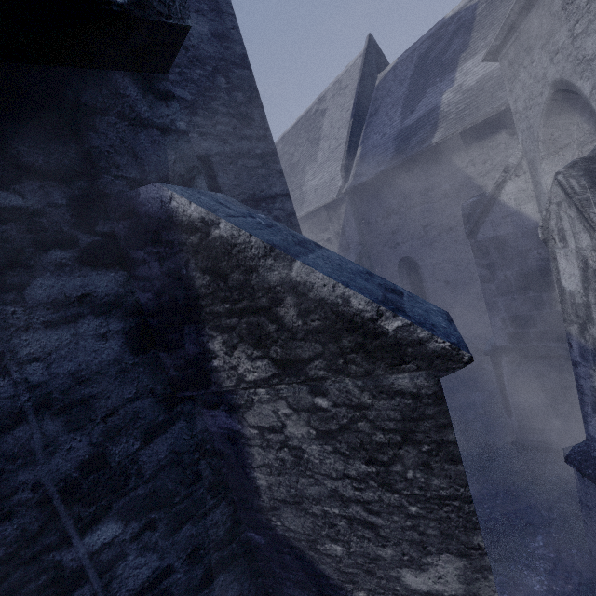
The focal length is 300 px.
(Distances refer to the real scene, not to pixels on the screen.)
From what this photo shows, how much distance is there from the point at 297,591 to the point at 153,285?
7.70ft

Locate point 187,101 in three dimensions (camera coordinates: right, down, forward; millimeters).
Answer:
(-1669, -2965, 4508)

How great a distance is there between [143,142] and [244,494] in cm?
248

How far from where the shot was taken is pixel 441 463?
146 cm

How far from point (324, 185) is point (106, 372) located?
12.5 m

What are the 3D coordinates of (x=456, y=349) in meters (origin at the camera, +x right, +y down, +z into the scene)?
(0.69, 0.23, 1.30)

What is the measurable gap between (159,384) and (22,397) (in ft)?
2.16

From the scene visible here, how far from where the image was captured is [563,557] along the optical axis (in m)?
4.44

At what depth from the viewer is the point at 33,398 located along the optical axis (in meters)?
1.58

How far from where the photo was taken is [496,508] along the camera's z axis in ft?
17.8

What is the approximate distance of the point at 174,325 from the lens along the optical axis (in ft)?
5.97

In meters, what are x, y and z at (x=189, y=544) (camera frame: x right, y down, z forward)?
(-0.71, 1.62, 1.96)

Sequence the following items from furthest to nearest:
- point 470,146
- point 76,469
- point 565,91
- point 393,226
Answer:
point 393,226 → point 470,146 → point 565,91 → point 76,469

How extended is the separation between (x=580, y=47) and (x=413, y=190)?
6.64 metres

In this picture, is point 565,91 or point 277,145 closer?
point 565,91

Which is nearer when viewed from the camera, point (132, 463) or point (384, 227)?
point (132, 463)

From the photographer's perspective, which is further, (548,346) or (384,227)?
(384,227)

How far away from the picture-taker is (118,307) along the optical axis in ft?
5.98

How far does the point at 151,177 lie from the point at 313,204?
11.6 m

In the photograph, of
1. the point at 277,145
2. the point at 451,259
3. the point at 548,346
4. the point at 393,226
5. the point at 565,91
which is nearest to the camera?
the point at 565,91

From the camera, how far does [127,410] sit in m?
1.81

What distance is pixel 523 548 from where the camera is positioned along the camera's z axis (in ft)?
14.6

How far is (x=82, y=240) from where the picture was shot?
5.72 ft
